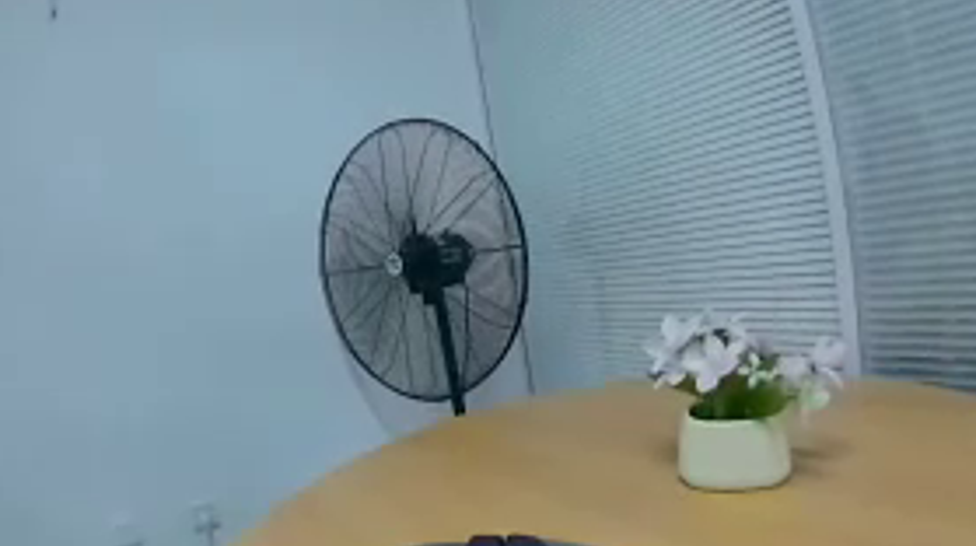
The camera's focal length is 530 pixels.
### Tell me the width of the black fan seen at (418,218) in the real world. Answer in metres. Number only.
0.56

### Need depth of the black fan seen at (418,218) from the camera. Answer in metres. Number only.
1.45

